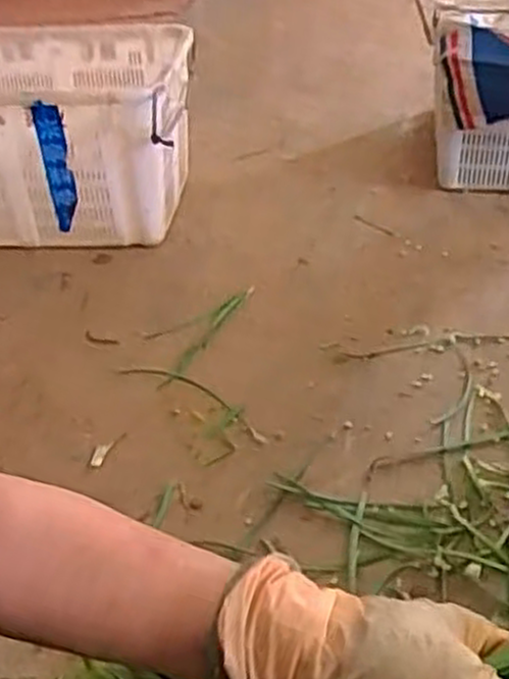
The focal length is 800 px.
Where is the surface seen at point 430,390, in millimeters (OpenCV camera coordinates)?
(294, 87, 1333)

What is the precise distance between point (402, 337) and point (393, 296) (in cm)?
14.0

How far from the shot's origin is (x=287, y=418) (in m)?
1.282

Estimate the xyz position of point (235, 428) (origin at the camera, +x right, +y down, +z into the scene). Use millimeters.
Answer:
(-31, 143, 1275)

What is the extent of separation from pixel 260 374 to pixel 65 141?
25.55 inches

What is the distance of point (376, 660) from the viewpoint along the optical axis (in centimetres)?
33.5

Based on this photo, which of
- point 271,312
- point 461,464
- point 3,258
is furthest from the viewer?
point 3,258

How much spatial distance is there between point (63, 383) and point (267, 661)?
1.155 metres

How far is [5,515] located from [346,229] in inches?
58.01

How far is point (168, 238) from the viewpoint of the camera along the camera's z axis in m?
1.861

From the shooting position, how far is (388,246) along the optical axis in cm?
173.3

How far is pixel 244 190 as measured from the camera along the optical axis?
2035 millimetres

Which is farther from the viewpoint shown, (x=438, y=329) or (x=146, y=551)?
(x=438, y=329)

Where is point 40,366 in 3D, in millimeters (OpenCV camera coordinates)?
(-403, 52, 1515)

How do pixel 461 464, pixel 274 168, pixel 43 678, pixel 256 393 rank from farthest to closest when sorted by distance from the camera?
pixel 274 168 > pixel 256 393 > pixel 461 464 > pixel 43 678

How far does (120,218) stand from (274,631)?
1.494m

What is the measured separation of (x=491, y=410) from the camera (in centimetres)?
128.0

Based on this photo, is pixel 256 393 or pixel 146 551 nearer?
pixel 146 551

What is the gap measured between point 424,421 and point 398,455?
85 millimetres

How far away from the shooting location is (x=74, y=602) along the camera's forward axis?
0.372 m

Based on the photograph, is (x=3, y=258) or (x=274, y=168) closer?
(x=3, y=258)

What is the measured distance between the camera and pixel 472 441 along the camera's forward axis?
123.3cm

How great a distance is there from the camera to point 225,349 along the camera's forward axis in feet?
4.882
